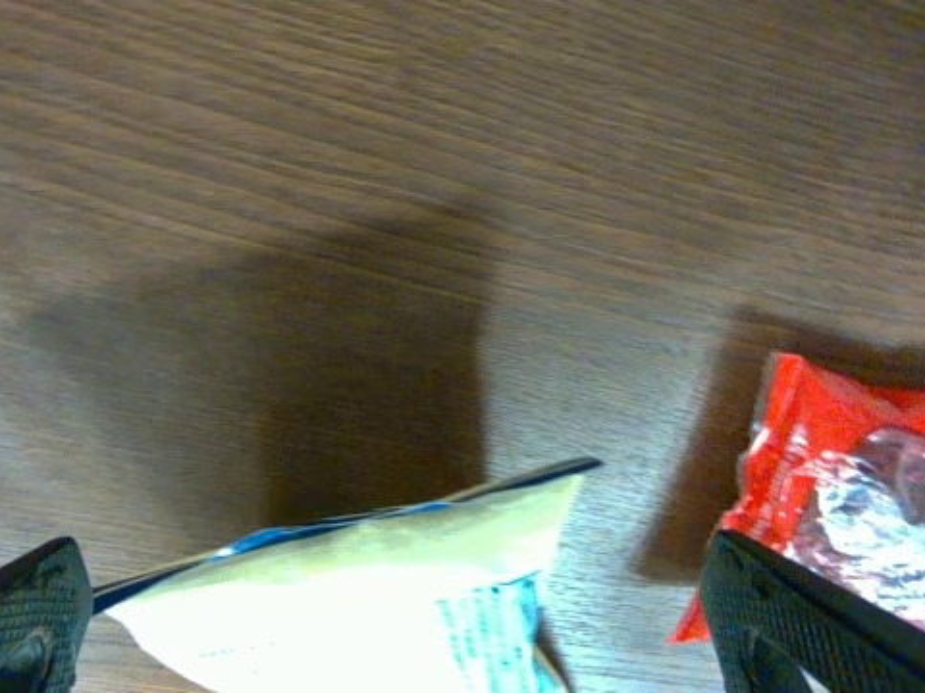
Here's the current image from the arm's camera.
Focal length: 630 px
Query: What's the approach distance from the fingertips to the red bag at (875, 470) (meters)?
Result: Approx. 0.082 m.
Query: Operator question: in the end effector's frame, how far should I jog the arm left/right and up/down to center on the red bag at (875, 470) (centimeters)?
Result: Right by 14.5 cm and down by 4.4 cm.
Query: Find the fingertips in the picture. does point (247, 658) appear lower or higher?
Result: Lower.
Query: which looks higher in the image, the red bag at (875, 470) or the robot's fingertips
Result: The red bag at (875, 470).
